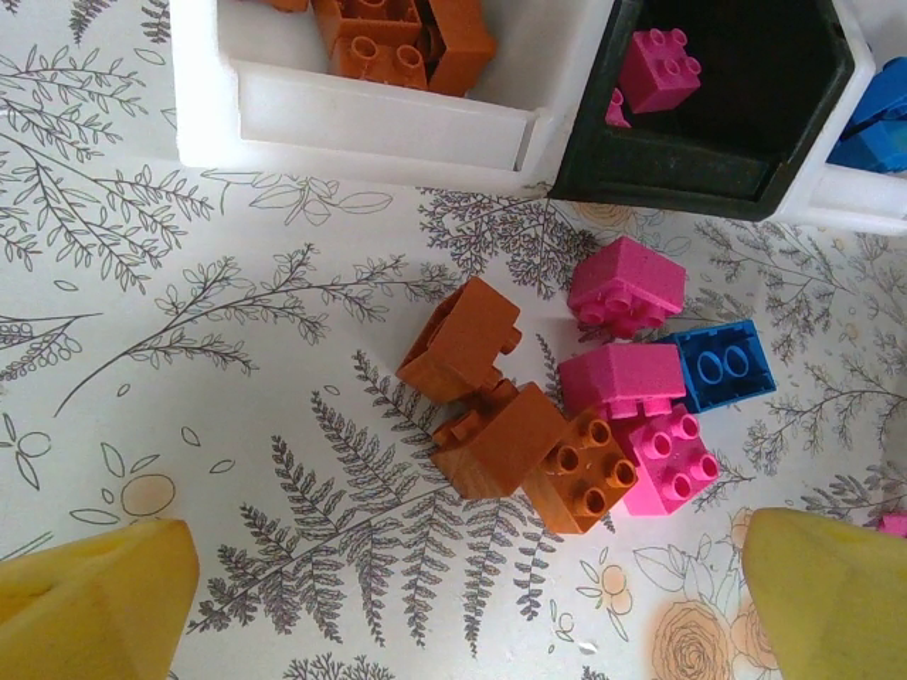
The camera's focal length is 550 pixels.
Counting sideways only, which of the orange-brown brick at pixel [489, 449] or the blue brick at pixel [723, 357] sits farther from the right side of the frame? the orange-brown brick
To slide the blue brick at pixel [723, 357] away from the orange-brown brick at pixel [489, 449], which way should I push it, left or right, from the camera's view? right
